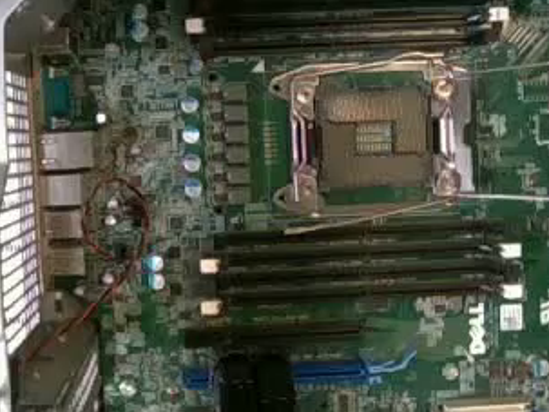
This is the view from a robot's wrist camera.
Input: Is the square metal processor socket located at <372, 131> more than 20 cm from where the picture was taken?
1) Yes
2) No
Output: 1) Yes
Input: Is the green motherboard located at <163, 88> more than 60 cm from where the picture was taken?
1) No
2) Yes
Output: 1) No
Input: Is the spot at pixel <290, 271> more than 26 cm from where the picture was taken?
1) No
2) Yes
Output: 2) Yes
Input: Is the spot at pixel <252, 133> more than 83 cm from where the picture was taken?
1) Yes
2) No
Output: 2) No
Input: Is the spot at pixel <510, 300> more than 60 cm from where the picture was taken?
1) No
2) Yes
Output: 1) No
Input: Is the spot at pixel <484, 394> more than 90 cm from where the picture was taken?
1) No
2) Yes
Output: 1) No
